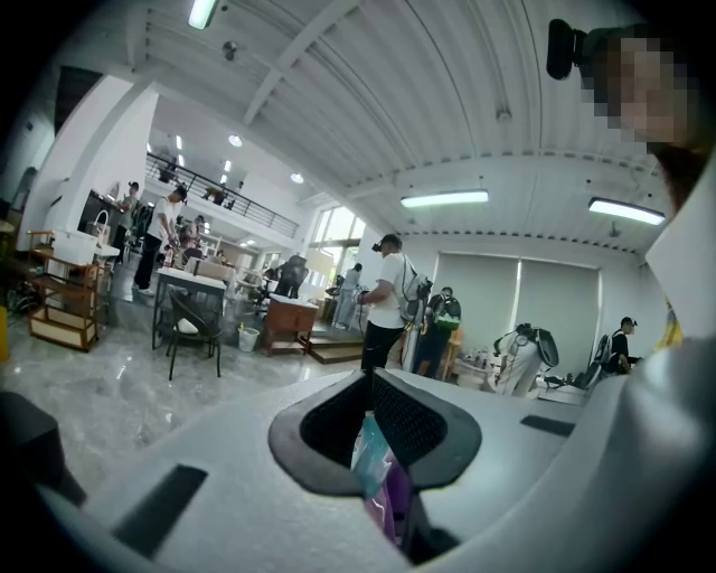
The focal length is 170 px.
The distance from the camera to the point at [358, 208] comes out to 10 ft.
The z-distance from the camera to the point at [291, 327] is 7 ft.
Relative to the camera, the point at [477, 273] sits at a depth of 10 ft.
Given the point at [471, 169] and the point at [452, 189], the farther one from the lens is the point at [452, 189].
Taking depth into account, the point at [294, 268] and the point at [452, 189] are 9 ft apart.
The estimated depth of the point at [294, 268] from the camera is 8 ft.
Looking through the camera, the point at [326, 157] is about 7 ft away.
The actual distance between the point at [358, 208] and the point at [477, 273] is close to 9 ft.
